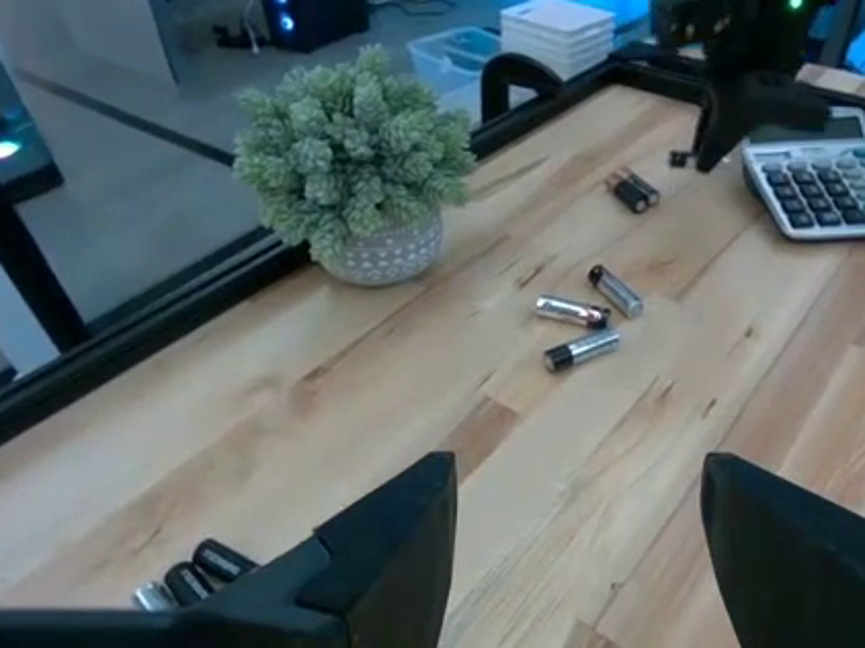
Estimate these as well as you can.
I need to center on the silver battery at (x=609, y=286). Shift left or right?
Right
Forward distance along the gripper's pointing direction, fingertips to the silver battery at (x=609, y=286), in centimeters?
36 centimetres
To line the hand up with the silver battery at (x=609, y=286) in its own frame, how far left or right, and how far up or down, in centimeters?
Right by 5 centimetres / down by 4 centimetres
